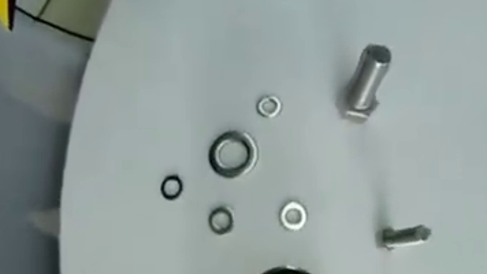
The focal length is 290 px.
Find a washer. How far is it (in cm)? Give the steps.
Pixel: (230, 137)
Edge pixels: (210, 165), (254, 143)
Apparent size = √((254 - 210)² + (165 - 143)²) = 49 px
True size ≈ 3.6 cm
Depth = focal length × true size / apparent size = 290 × 3.6 / 49 = 21.3 cm
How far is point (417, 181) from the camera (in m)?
0.201
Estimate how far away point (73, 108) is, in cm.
23.9
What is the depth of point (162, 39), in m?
0.245
